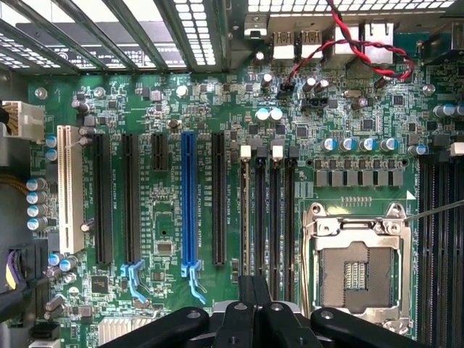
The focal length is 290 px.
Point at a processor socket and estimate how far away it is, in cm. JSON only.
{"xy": [361, 253], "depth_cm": 19.9}
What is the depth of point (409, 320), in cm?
19.9
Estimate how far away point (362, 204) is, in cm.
20.0
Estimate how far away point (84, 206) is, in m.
0.202
